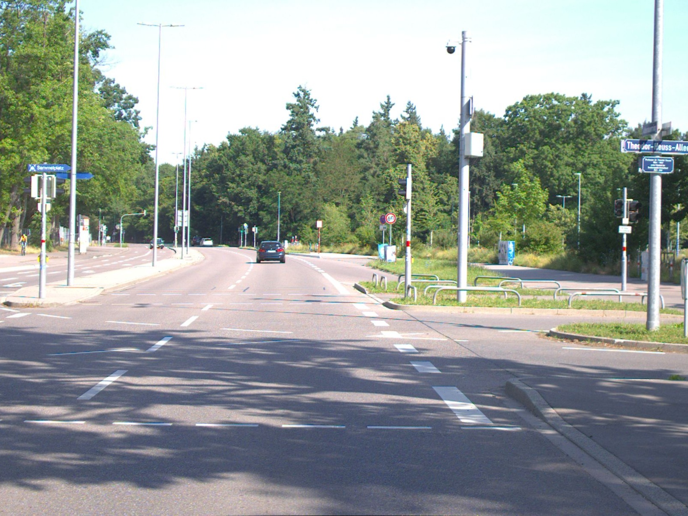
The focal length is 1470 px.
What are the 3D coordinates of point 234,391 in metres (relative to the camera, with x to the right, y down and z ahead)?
(-1.09, 1.33, 14.72)

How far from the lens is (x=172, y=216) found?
7446 centimetres

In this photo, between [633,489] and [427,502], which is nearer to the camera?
[427,502]

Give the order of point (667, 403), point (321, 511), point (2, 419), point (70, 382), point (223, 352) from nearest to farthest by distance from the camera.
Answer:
point (321, 511) → point (2, 419) → point (667, 403) → point (70, 382) → point (223, 352)

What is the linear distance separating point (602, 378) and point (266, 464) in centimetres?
785

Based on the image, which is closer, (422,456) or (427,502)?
(427,502)

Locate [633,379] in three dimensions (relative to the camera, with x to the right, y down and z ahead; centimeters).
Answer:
(333, 139, 1700)

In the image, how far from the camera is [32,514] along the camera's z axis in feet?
26.7

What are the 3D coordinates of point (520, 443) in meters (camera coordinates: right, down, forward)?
(1.34, 1.40, 11.21)

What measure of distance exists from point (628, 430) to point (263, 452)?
3.13m

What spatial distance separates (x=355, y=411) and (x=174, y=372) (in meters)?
3.95

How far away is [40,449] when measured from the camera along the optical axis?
10425mm

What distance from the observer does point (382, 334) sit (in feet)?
77.2

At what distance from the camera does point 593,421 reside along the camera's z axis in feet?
40.8

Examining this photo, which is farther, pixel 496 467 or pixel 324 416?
pixel 324 416

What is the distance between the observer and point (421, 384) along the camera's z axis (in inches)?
622

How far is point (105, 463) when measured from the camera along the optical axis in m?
9.91

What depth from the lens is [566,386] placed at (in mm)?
14648

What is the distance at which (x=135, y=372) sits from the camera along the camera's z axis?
16485 mm

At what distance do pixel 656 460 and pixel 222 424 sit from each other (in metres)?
3.71

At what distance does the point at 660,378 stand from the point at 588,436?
5.87 meters

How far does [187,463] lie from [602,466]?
2.85 m

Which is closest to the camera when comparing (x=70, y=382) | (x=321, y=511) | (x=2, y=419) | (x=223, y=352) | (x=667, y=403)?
(x=321, y=511)
